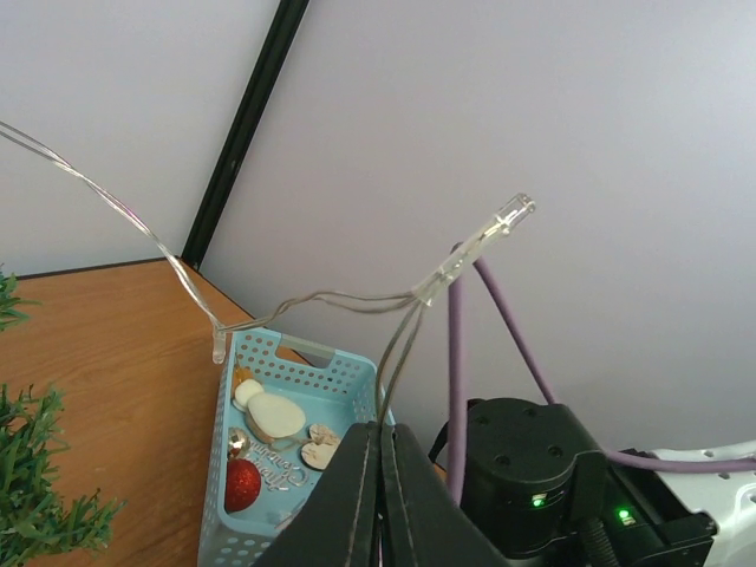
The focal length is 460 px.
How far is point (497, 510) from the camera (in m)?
0.217
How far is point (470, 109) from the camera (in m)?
0.657
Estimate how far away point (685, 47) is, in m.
0.542
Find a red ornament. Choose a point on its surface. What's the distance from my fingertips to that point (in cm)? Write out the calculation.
Where the fingertips would meet: at (380, 454), depth ≈ 9.5 cm
Red ornament: at (242, 475), depth ≈ 45.3 cm
Ahead = object depth − fingertip depth = 45.3 − 9.5 = 35.8 cm
Right of the fingertips ≈ -13.1 cm
Down from the fingertips ≈ 15.3 cm
Total distance = √(ahead² + right² + down²) = √(35.8² + (-13.1)² + 15.3²) = 41.1 cm
